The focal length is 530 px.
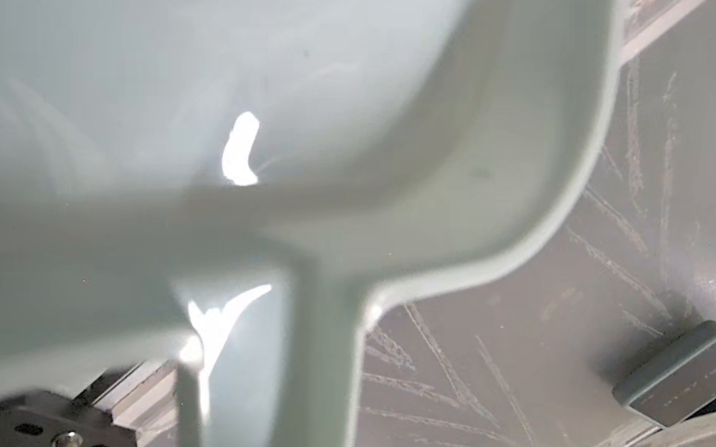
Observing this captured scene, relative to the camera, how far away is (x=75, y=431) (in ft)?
0.627

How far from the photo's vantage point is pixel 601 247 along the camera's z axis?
11.48 inches

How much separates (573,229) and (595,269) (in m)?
0.047

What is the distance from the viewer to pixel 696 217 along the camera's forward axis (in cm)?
31.6

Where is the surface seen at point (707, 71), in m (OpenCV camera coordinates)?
(0.133, -0.056, 0.238)

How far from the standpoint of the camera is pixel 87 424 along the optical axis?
19.4 centimetres

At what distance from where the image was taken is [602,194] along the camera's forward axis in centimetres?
26.1

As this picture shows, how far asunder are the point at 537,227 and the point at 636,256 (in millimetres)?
266

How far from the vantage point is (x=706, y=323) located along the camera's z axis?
0.406 m

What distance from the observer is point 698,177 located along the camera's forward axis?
11.37 inches

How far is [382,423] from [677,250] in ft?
0.614

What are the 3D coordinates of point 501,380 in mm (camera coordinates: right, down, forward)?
(83, 90, 349)

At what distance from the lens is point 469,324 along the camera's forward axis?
0.939ft

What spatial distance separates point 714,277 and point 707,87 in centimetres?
17.8

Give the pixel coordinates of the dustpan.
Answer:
[5, 63]
